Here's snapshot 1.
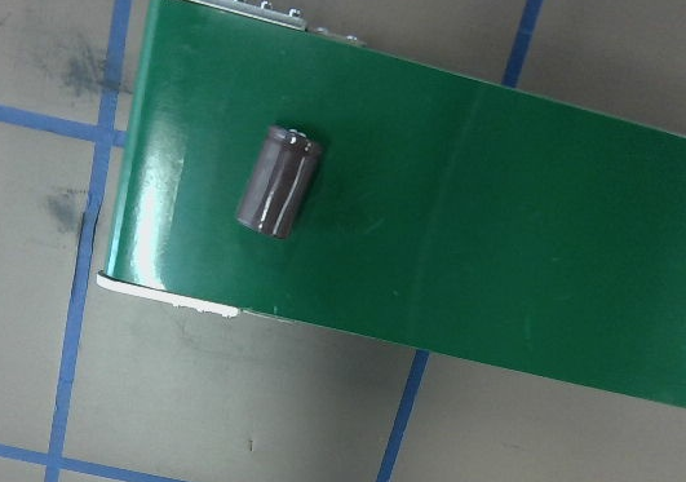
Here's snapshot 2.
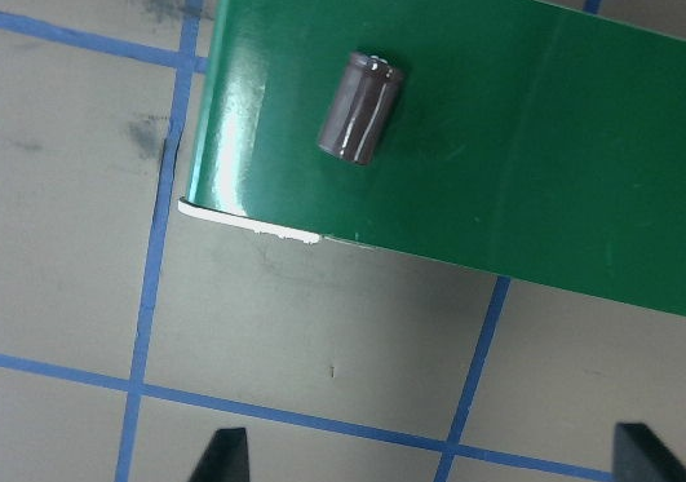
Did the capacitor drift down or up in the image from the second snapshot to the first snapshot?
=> Down
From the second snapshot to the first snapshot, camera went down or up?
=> Up
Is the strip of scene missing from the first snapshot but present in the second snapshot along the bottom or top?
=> Bottom
